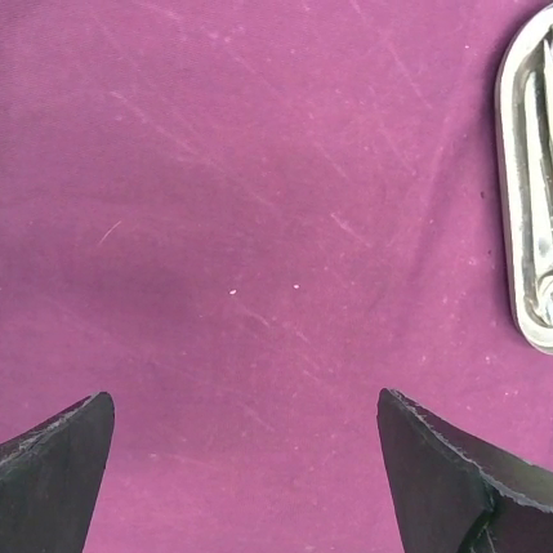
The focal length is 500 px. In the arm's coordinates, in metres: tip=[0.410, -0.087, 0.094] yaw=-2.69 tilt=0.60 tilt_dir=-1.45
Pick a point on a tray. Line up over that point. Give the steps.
Tray: at (513, 194)
Spot straight below the gripper: (215, 324)
Error right in the image ≈ 0.139 m
Error up in the image ≈ 0.056 m
Image right, in the arm's axes = (cos(yaw), sin(yaw)) = (cos(-2.69), sin(-2.69)) = (-0.900, -0.436)
Image up, in the arm's axes = (-sin(yaw), cos(yaw)) = (0.436, -0.900)
Move = error right × image right + error up × image up = 0.139 × (-0.900, -0.436) + 0.056 × (0.436, -0.900) = (-0.101, -0.111) m
Goal = tip + move = (0.410, -0.087) + (-0.101, -0.111) = (0.309, -0.198) m
Length of the move = √((-0.101)² + (-0.111)²) = 0.150 m
Lined up to begin with (within 0.02 m)? 0.150 ≥ 0.02, so no
